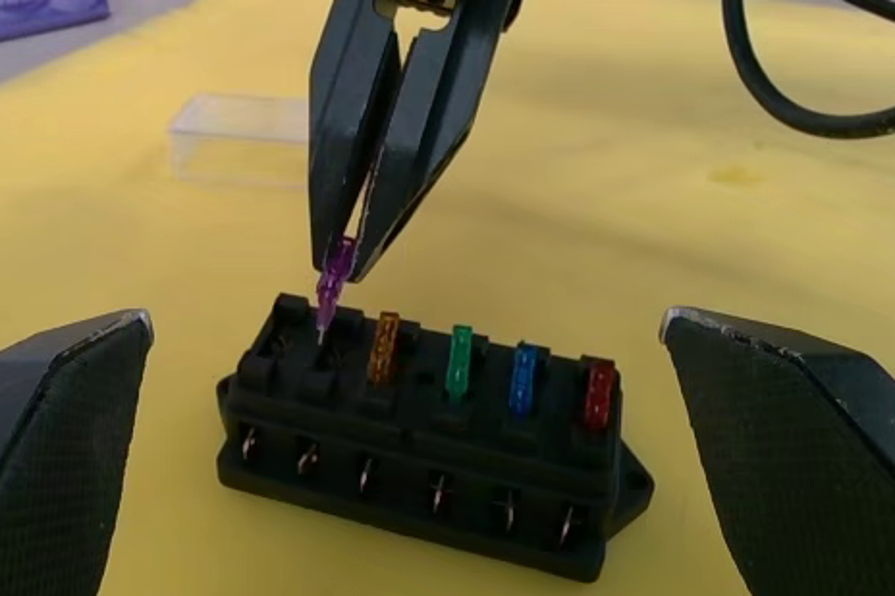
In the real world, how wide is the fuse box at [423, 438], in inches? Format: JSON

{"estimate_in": 2.0}

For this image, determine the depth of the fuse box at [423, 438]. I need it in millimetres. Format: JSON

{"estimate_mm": 173}

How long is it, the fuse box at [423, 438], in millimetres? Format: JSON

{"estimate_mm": 104}

